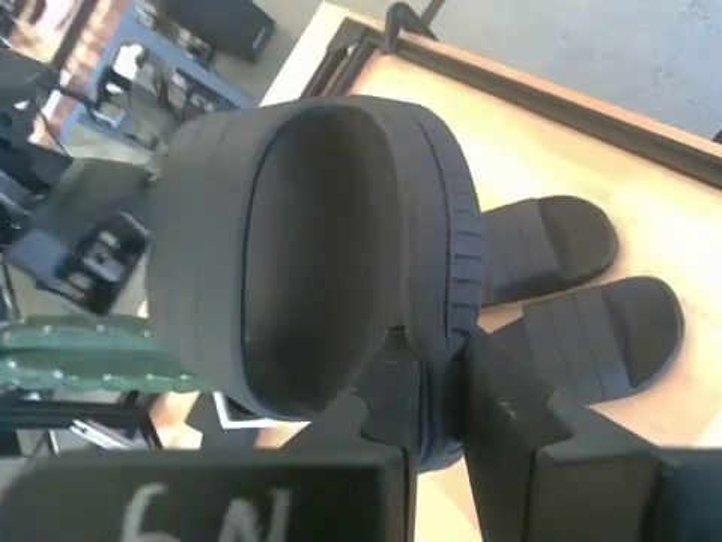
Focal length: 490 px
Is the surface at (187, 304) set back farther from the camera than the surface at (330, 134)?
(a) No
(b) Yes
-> (b) Yes
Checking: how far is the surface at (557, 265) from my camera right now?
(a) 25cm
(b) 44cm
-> (b) 44cm
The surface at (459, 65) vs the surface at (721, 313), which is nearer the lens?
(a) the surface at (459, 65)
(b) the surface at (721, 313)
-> (b) the surface at (721, 313)
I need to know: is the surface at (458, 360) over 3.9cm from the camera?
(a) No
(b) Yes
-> (b) Yes
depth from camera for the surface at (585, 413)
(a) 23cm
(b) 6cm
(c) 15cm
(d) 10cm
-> (b) 6cm
